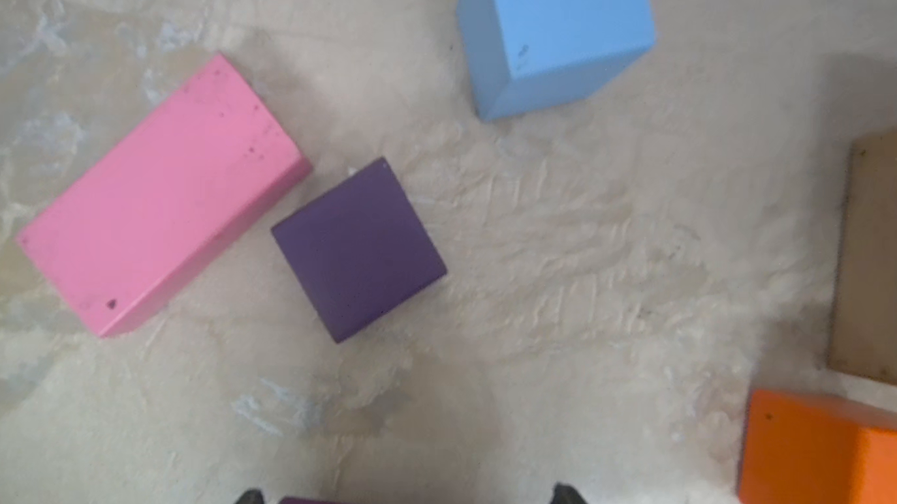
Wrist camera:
**If a cursor moved straight across the picture from left to right, would it pass the purple cube @ x=355, y=242 before the pink bar?**
no

**Which direction, left or right, would you tug the pink bar to get it farther from the middle of the image?**
left

